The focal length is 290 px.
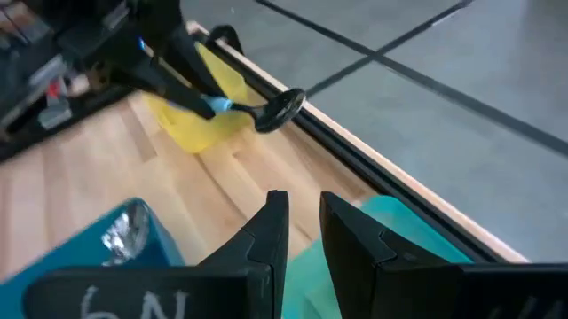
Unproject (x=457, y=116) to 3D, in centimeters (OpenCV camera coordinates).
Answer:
(86.5, -20.7, 141.5)

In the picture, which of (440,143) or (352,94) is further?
(352,94)

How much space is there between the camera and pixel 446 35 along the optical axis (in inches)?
73.31

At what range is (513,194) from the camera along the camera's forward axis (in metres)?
1.11

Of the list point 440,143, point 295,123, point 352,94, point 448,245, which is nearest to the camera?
point 448,245

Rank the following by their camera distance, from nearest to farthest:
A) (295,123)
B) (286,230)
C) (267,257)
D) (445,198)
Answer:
(267,257), (286,230), (295,123), (445,198)

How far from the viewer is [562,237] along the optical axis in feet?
3.22

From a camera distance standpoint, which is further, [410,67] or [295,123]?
[410,67]

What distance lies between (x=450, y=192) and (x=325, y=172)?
1.04 metres

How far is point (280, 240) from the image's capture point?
71 mm

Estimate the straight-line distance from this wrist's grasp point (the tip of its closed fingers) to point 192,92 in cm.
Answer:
12.2

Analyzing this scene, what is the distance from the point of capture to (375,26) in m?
2.10

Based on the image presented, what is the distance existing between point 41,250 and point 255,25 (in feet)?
8.33

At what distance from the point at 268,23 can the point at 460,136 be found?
1847 millimetres

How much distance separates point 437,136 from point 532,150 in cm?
36.7

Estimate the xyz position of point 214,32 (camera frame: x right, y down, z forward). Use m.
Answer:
(-0.135, -0.251, 0.572)

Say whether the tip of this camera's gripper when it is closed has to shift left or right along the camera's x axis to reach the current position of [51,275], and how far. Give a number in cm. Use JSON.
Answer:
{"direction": "left", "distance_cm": 3.9}

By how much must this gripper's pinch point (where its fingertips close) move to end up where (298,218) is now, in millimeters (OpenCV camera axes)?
(7, 47, 208)

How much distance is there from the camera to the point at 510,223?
104.0 centimetres

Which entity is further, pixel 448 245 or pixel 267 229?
pixel 448 245

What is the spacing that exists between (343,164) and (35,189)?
18.39 inches

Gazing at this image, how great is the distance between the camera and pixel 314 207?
0.32m

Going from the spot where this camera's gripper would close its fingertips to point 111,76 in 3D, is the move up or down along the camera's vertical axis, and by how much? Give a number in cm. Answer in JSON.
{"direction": "up", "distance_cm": 6.8}

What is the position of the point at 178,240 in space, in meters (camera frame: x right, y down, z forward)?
(-0.119, 0.095, 0.332)

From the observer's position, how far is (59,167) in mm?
465

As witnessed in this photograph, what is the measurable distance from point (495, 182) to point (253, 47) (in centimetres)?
185.2

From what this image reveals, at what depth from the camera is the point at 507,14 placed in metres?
1.86
